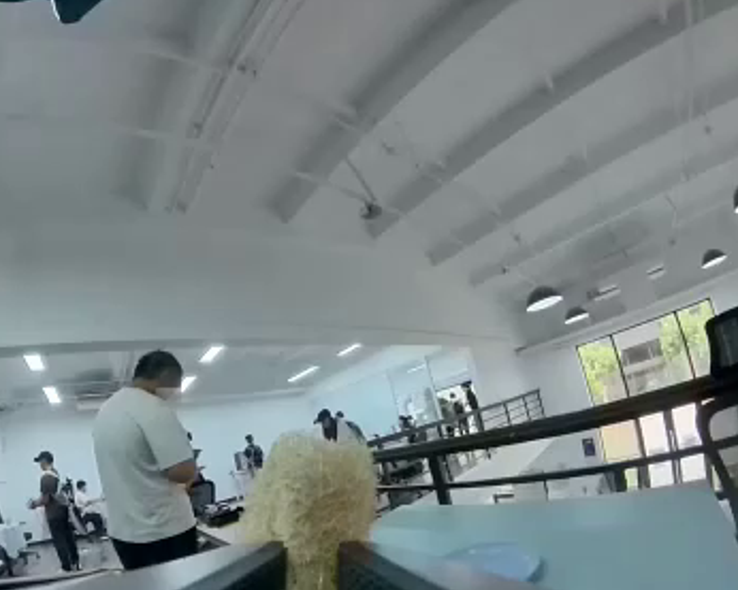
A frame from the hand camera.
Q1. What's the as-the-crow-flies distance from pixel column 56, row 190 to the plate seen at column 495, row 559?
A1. I'd say 3.65 metres.

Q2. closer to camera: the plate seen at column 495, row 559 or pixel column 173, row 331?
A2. That's the plate seen at column 495, row 559.

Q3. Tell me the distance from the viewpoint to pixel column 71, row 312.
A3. About 1.73 metres.

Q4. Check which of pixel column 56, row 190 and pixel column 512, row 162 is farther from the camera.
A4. The farther one is pixel column 512, row 162.

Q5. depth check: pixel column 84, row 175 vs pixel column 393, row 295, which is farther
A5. The farther one is pixel column 393, row 295.

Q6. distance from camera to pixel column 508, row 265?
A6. Close to 6.47 metres.

